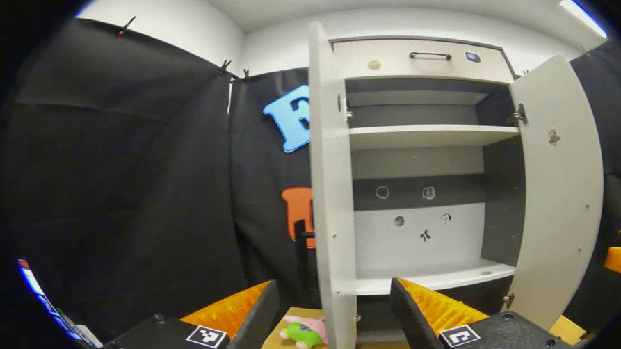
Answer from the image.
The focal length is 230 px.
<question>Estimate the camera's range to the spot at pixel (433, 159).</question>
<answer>about 65.3 cm</answer>
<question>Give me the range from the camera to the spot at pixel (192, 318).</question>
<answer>about 7.6 cm</answer>
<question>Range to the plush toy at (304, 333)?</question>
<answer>about 54.3 cm</answer>
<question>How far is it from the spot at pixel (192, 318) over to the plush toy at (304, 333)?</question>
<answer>about 68.0 cm</answer>
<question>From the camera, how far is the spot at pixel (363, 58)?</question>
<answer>about 44.8 cm</answer>
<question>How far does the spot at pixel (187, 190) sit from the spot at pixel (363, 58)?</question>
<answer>about 77.2 cm</answer>
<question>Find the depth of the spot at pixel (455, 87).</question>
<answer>about 46.7 cm</answer>
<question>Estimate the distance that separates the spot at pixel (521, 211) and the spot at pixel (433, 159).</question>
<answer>about 35.3 cm</answer>
